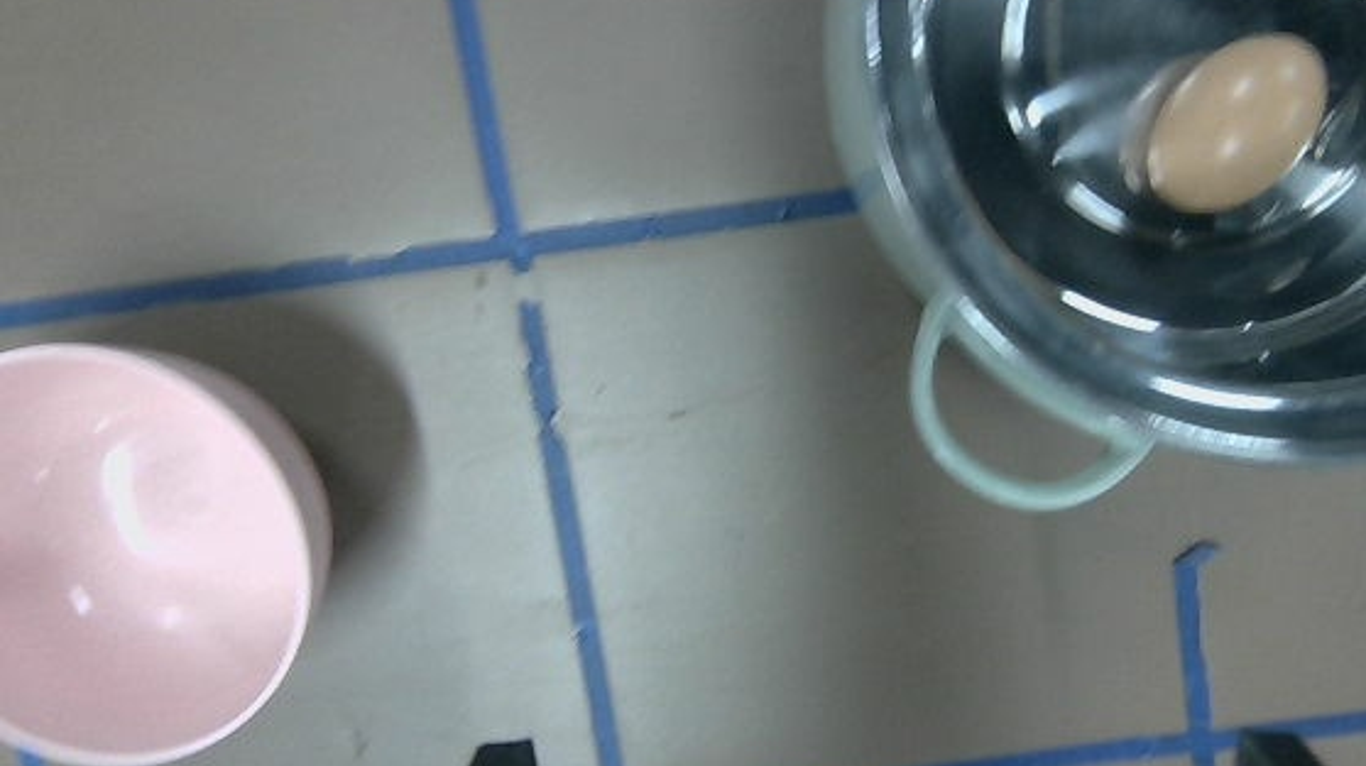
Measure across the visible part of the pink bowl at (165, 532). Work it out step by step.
Real span ≈ 14.3 cm
Edge pixels: (165, 356), (165, 759)
Apparent span = 759 - 356 = 403 px
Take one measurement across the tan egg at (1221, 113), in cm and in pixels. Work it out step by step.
Real span ≈ 4.5 cm
Edge pixels: (1176, 84), (1295, 162)
Apparent span = sqrt((1295 - 1176)^2 + (162 - 84)^2) = 142 px
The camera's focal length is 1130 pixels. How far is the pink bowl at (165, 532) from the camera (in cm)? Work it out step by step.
Distance = focal length * real span / apparent span = 1130 * 14.3 / 403 = 40.1 cm
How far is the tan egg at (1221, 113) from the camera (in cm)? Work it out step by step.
Distance = focal length * real span / apparent span = 1130 * 4.5 / 142 = 35.8 cm
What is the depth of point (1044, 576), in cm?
44.8
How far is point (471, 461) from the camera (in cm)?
44.3
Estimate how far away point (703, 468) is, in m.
0.442
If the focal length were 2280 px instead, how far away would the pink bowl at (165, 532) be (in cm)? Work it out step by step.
Distance = focal length * real span / apparent span = 2280 * 14.3 / 403 = 80.9 cm
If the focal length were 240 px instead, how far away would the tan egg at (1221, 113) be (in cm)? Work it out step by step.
Distance = focal length * real span / apparent span = 240 * 4.5 / 142 = 7.6 cm
